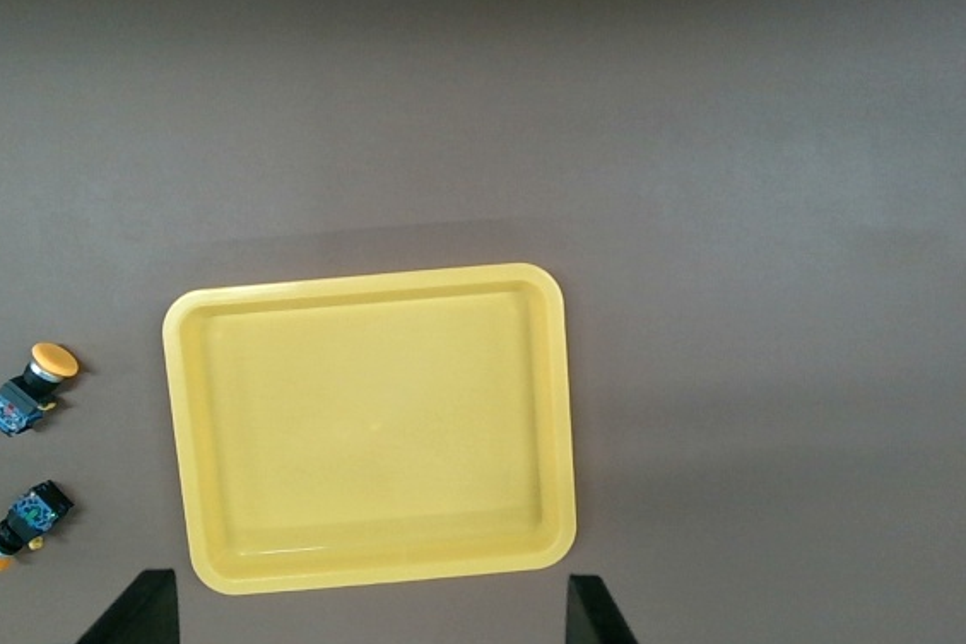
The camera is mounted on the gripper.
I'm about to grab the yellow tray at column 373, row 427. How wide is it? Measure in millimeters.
336 mm.
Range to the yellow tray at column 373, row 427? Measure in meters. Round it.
0.59 m.
